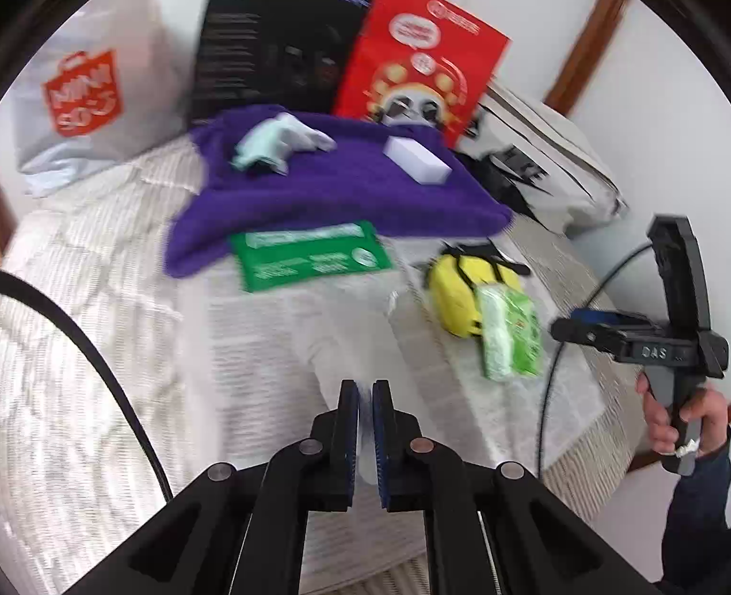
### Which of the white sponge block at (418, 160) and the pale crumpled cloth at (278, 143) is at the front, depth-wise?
the pale crumpled cloth

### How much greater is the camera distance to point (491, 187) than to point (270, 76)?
roughly 15.7 centimeters

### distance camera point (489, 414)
roughly 18.8 centimeters

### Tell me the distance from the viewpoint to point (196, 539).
roughly 3.9 centimeters

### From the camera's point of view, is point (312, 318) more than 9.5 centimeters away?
yep

